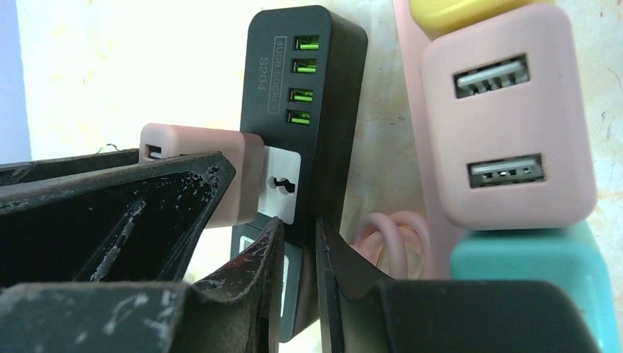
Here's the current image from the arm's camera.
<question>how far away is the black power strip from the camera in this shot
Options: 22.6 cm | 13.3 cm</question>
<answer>13.3 cm</answer>
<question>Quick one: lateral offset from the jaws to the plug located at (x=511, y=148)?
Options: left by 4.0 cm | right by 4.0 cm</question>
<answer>right by 4.0 cm</answer>
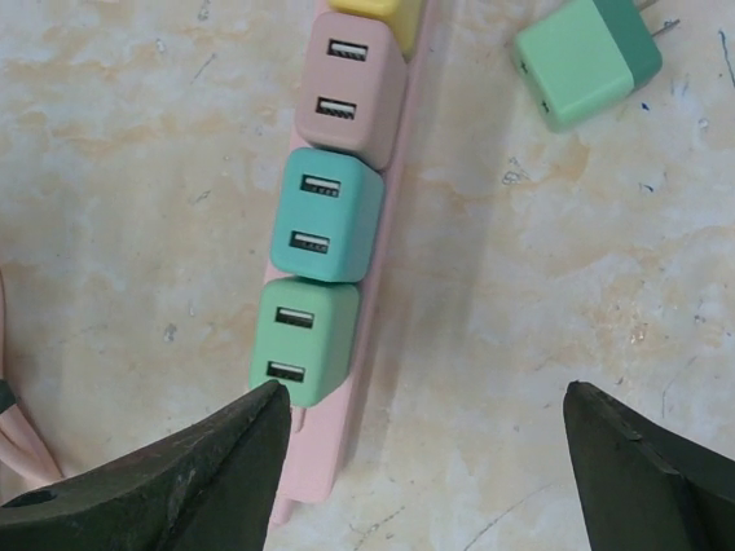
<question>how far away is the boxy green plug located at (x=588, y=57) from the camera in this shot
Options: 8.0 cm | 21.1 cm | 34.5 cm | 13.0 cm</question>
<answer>21.1 cm</answer>
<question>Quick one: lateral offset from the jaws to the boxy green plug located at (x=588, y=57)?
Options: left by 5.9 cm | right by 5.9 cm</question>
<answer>right by 5.9 cm</answer>
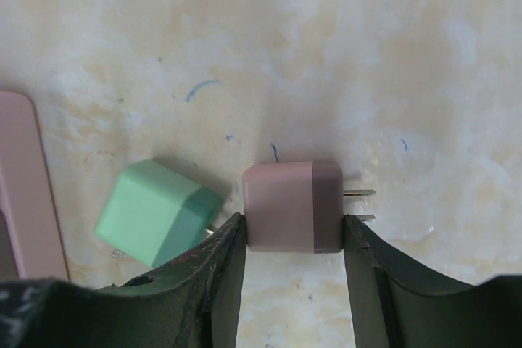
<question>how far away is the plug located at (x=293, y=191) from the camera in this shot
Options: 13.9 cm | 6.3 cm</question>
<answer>13.9 cm</answer>
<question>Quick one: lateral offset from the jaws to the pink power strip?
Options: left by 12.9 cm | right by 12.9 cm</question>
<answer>left by 12.9 cm</answer>
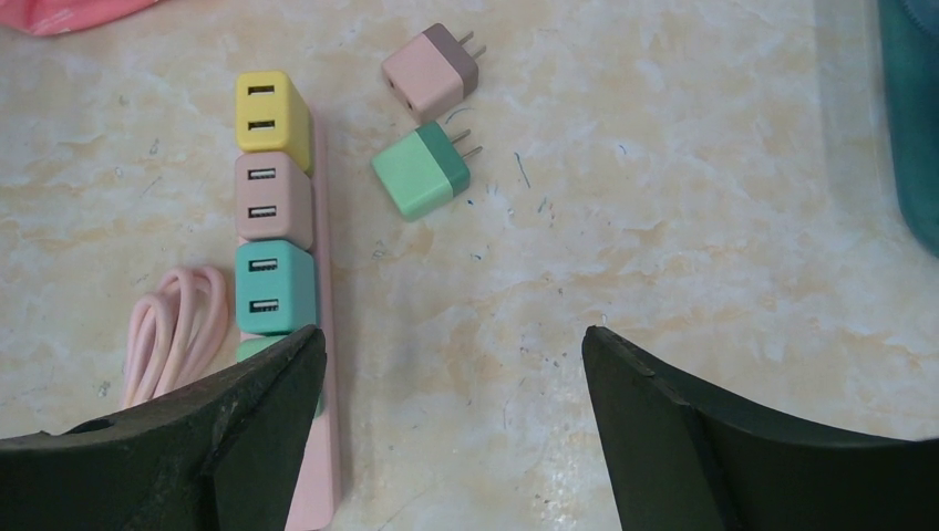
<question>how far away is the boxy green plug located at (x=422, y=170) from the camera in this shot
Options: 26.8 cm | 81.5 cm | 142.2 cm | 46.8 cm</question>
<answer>26.8 cm</answer>
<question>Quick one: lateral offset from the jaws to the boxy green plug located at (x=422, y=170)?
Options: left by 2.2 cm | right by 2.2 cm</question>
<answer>left by 2.2 cm</answer>
